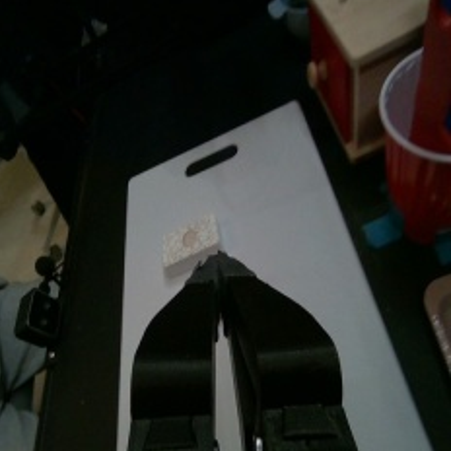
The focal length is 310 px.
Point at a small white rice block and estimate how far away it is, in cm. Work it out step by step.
Pixel: (183, 247)
Edge pixels: (164, 259), (216, 233)
Size in pixels = √((216 − 164)² + (259 − 233)²) = 58 px
True size ≈ 7.1 cm
Depth = focal length × true size ÷ size in pixels = 310 × 7.1 ÷ 58 = 37.9 cm
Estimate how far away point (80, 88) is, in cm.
77.0
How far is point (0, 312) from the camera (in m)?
0.675
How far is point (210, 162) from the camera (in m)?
0.462
